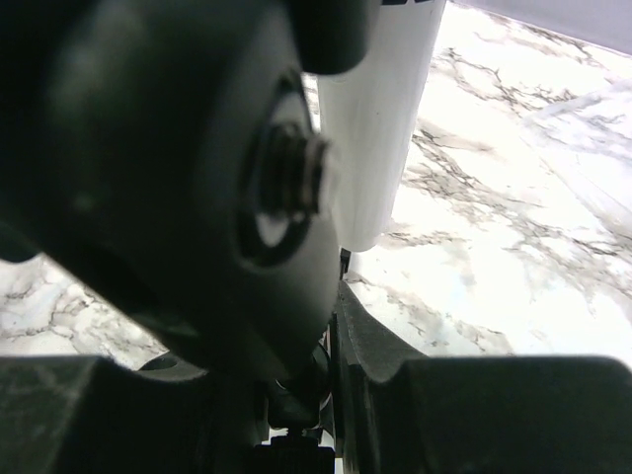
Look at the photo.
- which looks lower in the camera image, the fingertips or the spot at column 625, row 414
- The spot at column 625, row 414
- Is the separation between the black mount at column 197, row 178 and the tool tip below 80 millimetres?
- No
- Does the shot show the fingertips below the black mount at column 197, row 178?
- Yes
